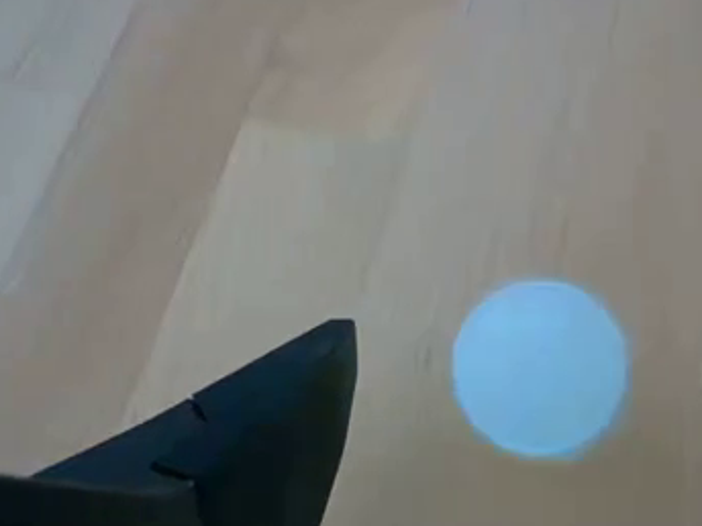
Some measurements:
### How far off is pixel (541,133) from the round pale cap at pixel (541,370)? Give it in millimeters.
About 96 mm.

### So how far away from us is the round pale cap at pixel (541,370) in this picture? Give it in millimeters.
About 93 mm.

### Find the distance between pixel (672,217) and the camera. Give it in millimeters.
About 156 mm.

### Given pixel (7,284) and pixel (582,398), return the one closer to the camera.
Pixel (582,398).

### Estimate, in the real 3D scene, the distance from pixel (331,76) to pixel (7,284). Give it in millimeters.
About 103 mm.

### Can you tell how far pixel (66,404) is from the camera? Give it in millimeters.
About 181 mm.

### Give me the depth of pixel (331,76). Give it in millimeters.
About 191 mm.

